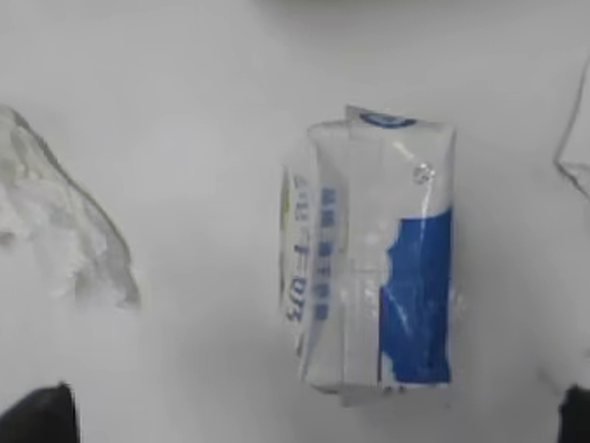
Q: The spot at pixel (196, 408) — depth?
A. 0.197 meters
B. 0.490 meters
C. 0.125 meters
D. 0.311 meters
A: D.
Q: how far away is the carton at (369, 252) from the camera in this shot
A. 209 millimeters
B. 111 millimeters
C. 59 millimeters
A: A.
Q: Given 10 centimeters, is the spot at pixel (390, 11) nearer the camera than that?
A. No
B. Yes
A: A.
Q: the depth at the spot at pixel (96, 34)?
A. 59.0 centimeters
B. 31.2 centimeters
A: B.
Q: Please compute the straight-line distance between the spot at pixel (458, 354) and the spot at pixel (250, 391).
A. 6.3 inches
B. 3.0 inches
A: B.
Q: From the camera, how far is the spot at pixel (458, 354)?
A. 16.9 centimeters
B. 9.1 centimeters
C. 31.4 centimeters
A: C.
